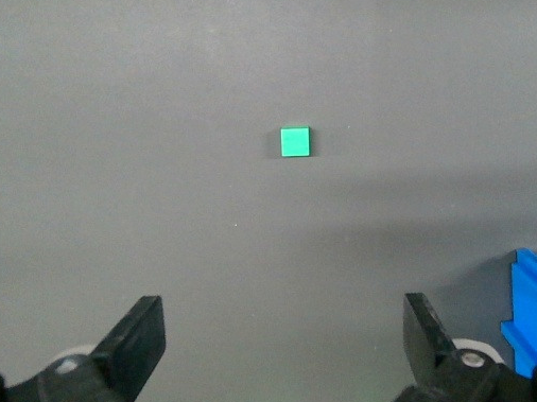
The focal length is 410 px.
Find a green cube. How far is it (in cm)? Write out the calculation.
Pixel: (294, 136)
Endpoints: (295, 126), (295, 156)
Apparent size = 156 − 126 = 30 px
True size ≈ 3.9 cm
Distance = focal length × true size / apparent size = 410 × 3.9 / 30 = 53.3 cm
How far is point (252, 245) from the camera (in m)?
0.599
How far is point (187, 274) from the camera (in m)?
0.610
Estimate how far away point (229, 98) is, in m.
0.555
